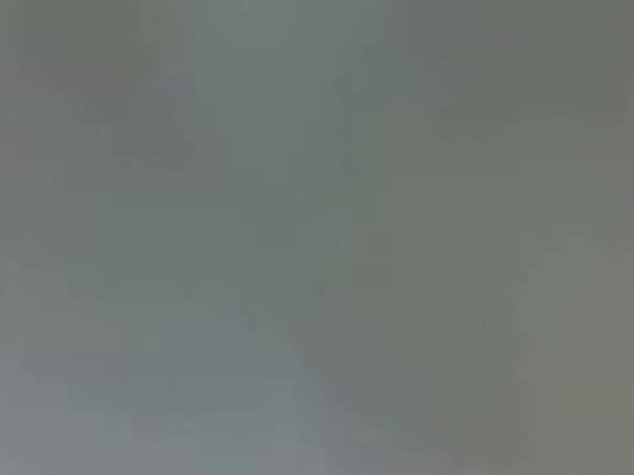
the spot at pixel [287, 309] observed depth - 22 centimetres
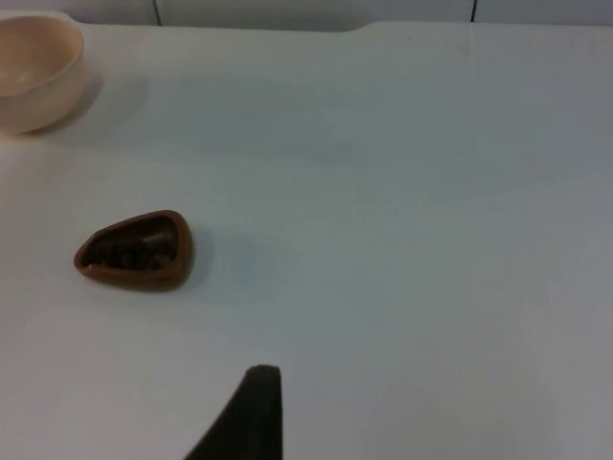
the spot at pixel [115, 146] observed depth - 60 centimetres
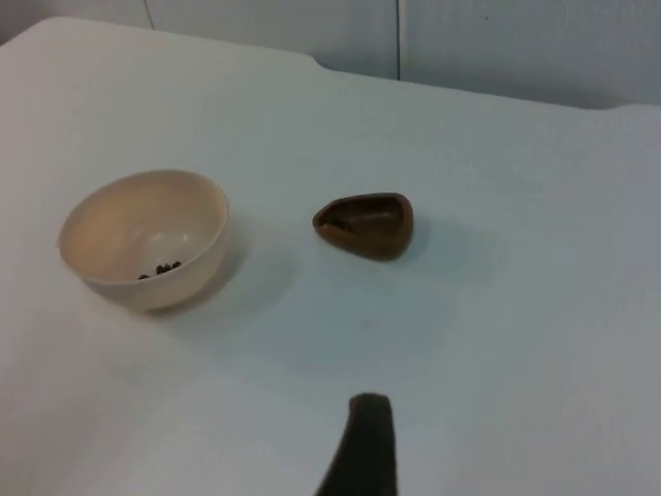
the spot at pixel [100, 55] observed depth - 92 centimetres
